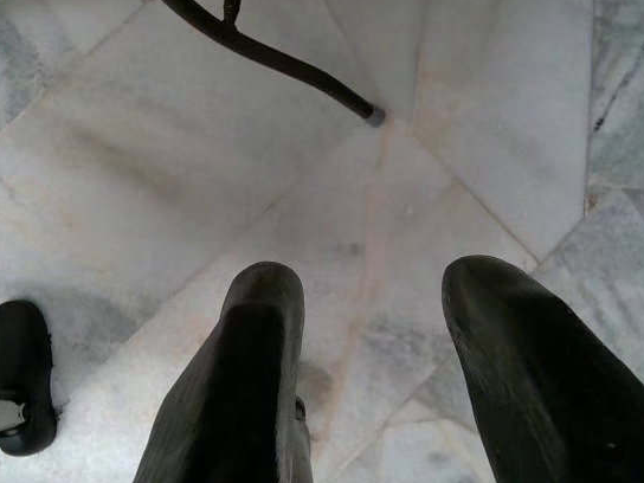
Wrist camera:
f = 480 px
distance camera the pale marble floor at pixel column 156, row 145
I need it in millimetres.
627 millimetres
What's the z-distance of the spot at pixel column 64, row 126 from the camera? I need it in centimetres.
61.9 centimetres
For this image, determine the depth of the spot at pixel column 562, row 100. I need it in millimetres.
695 millimetres
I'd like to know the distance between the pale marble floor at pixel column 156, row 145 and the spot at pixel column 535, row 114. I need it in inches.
20.7 inches
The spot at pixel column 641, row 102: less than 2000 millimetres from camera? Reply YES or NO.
YES
